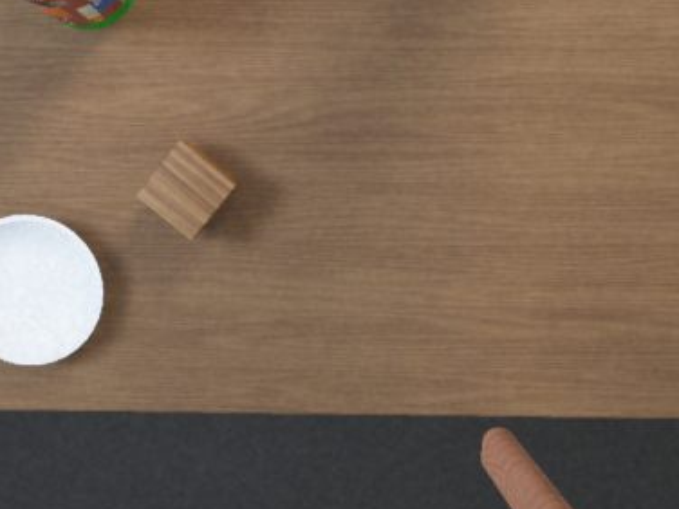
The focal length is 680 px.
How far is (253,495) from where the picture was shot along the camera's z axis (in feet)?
4.403

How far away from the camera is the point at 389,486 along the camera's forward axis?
4.472 feet

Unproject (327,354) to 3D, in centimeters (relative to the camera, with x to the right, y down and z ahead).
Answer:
(-0.9, 6.2, 43.1)

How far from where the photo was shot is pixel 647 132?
429 millimetres

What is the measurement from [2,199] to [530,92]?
12.91 inches

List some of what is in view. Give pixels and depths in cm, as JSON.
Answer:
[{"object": "block", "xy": [188, 188], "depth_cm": 36.9}, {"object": "bowl", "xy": [27, 289], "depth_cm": 40.4}]

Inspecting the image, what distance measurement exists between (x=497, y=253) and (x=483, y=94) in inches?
3.79

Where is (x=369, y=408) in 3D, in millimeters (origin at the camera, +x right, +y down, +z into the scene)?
(17, 97, 438)

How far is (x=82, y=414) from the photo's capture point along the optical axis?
128.8cm

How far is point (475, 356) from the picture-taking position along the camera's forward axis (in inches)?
17.31

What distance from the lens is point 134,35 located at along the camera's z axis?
392 mm

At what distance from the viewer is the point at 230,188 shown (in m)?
0.371

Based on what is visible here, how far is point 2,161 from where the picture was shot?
1.297 feet
